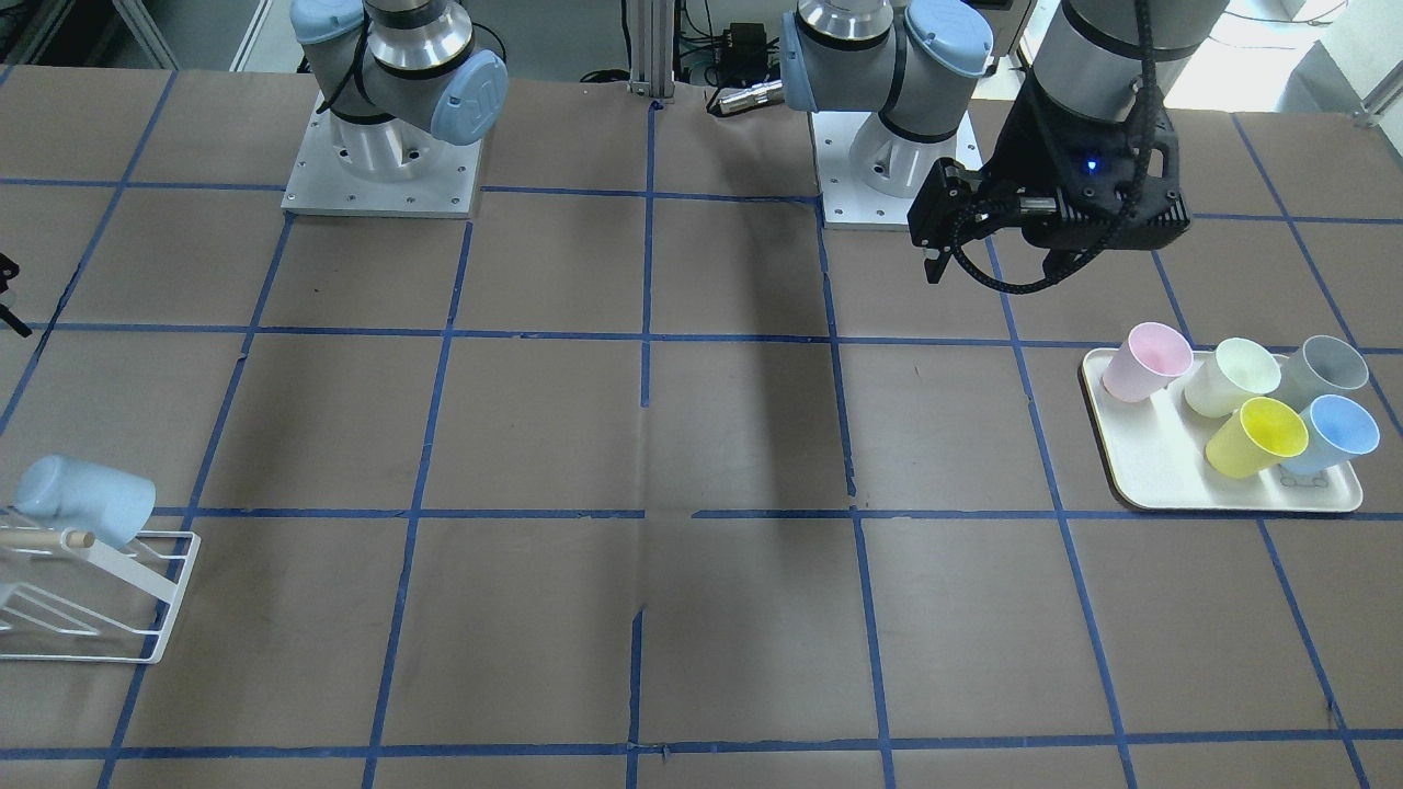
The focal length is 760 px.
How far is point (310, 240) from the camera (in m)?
1.032
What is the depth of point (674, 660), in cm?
77.4
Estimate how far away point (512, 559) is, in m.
0.825
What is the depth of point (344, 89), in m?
0.938
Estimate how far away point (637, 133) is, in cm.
115.2
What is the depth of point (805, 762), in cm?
73.6
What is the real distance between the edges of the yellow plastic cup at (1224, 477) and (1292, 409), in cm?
10.5
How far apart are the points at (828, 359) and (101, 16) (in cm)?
277.6
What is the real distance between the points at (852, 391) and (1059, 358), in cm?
28.2
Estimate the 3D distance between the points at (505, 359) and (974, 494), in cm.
58.3
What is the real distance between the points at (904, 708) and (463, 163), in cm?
90.7
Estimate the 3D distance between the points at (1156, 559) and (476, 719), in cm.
75.1
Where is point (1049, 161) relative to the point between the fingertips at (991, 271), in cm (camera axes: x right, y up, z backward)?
-1.6, 4.2, 13.2
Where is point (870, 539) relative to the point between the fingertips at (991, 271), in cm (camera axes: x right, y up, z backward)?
-3.3, -25.4, -27.1
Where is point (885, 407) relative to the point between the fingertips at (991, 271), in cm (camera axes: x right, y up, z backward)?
0.4, -10.6, -35.8
